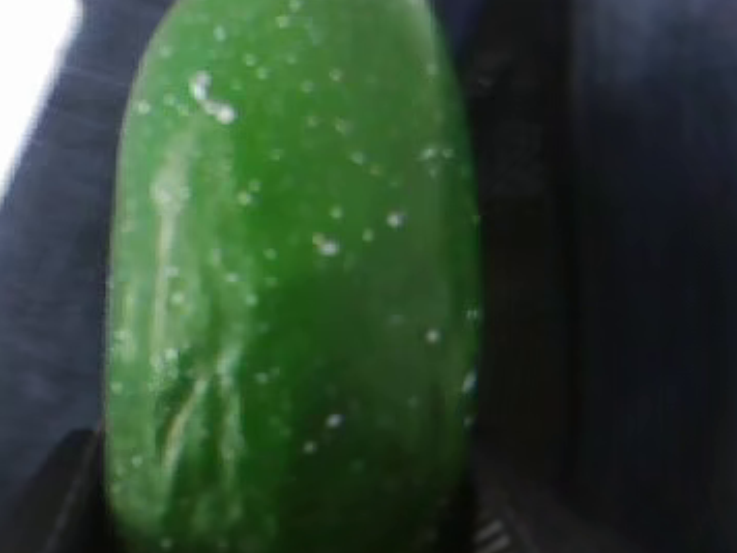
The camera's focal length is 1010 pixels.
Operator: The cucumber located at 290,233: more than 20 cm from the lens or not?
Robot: No.
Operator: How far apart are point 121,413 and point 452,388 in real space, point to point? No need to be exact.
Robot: Approx. 3 cm.
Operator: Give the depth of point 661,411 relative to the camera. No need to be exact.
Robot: Approx. 14 cm.
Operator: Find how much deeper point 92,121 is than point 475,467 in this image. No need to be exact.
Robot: Approx. 2 cm.
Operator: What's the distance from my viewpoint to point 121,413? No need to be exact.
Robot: Approx. 10 cm.
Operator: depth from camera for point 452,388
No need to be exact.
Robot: Approx. 10 cm.
